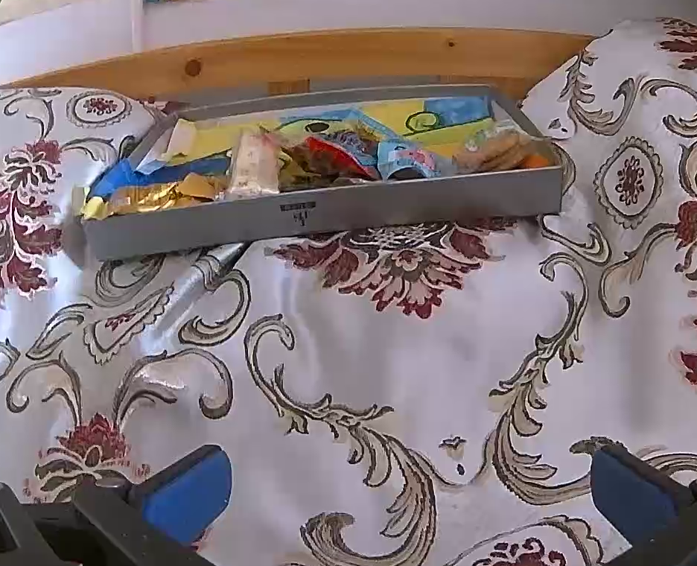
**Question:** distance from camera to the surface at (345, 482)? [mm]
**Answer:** 243

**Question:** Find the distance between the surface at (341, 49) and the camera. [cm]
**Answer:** 56.1

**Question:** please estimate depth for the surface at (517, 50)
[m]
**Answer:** 0.545

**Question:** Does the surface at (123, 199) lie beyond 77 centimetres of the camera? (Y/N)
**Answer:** N.

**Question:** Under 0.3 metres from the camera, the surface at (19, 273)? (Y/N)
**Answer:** N.

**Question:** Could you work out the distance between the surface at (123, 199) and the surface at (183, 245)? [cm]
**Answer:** 5.6

